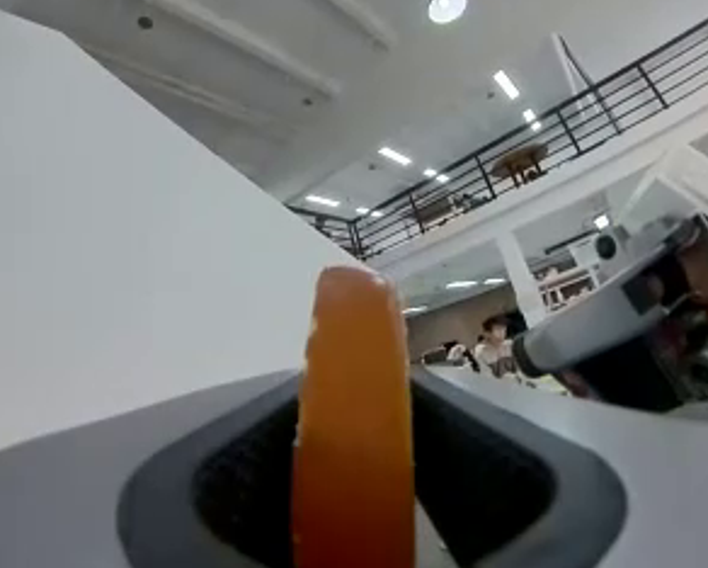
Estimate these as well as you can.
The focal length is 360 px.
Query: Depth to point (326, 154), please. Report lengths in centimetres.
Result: That's 731.0 cm.
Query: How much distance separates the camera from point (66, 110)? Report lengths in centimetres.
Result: Depth: 178.0 cm.
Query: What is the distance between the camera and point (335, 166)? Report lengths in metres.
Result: Depth: 7.224 m.
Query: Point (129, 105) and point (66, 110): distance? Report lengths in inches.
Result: That's roughly 18.8 in.
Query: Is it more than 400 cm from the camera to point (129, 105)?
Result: no
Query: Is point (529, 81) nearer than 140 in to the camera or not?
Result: no
